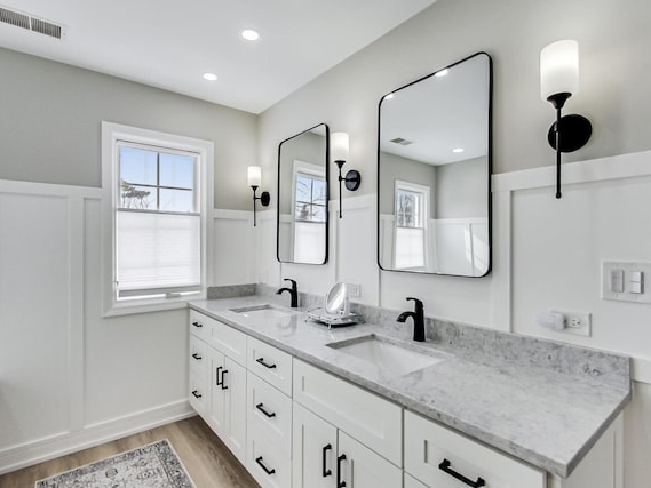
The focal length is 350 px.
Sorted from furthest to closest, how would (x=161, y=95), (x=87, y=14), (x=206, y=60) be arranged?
(x=161, y=95), (x=206, y=60), (x=87, y=14)

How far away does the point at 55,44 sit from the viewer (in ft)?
7.28

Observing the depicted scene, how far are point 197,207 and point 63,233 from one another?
0.98 m

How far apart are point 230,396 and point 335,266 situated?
107 centimetres

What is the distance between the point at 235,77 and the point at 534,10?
6.47ft

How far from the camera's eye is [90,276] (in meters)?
2.52

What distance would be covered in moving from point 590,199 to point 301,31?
1757mm

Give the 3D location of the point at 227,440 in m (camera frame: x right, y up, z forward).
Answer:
(-0.64, -1.27, 2.28)

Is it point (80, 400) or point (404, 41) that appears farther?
point (80, 400)

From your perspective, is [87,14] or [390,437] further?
[87,14]

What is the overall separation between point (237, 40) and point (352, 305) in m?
1.80

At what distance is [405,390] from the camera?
1167 mm

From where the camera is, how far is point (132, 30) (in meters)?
2.08

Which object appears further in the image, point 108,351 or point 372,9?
point 108,351

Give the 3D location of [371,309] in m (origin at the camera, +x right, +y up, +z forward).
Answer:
(0.28, -0.40, 2.14)

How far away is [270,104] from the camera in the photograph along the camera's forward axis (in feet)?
10.3

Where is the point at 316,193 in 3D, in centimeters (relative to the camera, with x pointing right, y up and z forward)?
(-7, 37, 260)

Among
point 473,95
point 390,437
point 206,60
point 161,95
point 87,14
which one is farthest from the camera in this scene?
point 161,95

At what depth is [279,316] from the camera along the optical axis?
2556 millimetres

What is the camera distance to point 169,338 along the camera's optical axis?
2876 mm

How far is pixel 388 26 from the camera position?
2.03 m

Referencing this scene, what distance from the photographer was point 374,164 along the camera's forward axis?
7.13 feet

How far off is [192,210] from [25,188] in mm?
1114
